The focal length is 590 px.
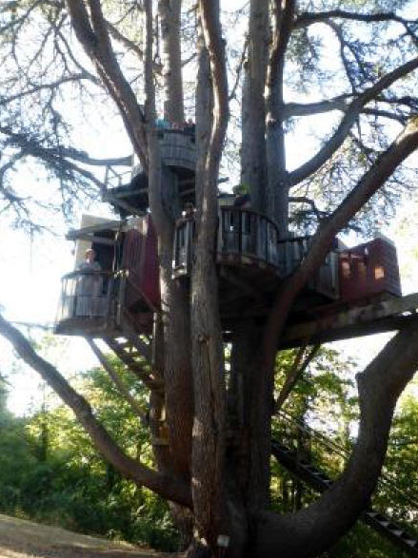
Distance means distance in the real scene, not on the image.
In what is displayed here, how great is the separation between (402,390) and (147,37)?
6.93m

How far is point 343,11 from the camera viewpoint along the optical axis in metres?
13.3

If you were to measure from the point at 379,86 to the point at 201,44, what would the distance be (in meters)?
3.53

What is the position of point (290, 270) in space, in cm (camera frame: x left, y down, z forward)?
(-143, -15, 1030)

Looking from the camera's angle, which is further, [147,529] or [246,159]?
[147,529]

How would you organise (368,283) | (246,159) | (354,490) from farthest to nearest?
(246,159) → (368,283) → (354,490)

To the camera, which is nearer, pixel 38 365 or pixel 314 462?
pixel 38 365

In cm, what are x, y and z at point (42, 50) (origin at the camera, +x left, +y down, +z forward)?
(378, -518, 1352)

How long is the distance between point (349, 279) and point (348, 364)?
21.3 ft

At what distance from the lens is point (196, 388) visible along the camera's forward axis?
7952 millimetres

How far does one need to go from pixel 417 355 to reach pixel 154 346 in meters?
4.30

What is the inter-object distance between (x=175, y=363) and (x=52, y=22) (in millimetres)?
8162

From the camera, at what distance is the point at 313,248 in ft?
29.2

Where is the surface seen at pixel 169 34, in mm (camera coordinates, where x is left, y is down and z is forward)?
(856, -5360, 13071)

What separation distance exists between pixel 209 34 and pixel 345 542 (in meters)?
10.0

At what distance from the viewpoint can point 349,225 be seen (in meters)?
12.0

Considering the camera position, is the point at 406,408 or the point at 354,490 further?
the point at 406,408

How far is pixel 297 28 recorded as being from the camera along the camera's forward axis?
14.3 meters

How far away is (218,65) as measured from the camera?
319 inches

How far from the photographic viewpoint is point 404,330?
9.25 metres

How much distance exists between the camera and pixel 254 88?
479 inches

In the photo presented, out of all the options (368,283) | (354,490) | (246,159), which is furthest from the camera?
(246,159)

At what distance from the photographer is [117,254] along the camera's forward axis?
459 inches
